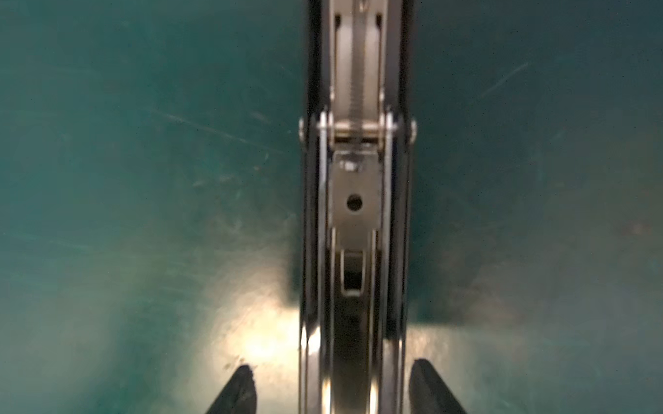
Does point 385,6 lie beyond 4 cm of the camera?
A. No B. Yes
B
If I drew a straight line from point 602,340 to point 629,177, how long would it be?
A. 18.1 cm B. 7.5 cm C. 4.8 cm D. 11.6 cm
C
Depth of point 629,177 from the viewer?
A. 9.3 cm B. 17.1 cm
A
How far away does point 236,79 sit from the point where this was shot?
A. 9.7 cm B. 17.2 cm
A
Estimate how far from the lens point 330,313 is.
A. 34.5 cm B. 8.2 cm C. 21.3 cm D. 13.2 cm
B
